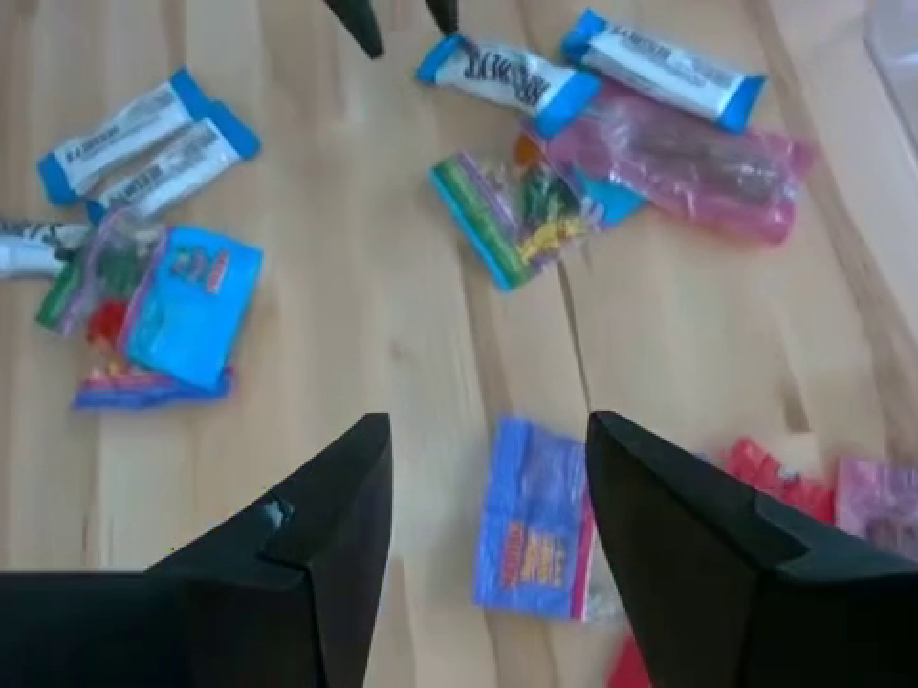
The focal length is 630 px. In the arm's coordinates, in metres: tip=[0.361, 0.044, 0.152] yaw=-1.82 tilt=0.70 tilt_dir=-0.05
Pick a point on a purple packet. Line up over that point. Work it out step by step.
Purple packet: pixel (536, 516)
Going straight down, the gripper lands at: (536, 505)
Offset right in the image ~ -0.001 m
Offset up in the image ~ -0.004 m
Image right, in the arm's axes = (cos(yaw), sin(yaw)) = (cos(-1.82), sin(-1.82)) = (-0.247, -0.969)
Image up, in the arm's axes = (-sin(yaw), cos(yaw)) = (0.969, -0.247)
Move = offset right * image right + offset up * image up = -0.001 * (-0.247, -0.969) + (-0.004) * (0.969, -0.247) = (-0.004, 0.002) m
New position = tip + move = (0.361, 0.044) + (-0.004, 0.002) = (0.357, 0.046) m
Length of the move = sqrt((-0.004)**2 + 0.002**2) = 0.004 m
Lined up before moving (within 0.02 m)? 0.004 < 0.02, so yes
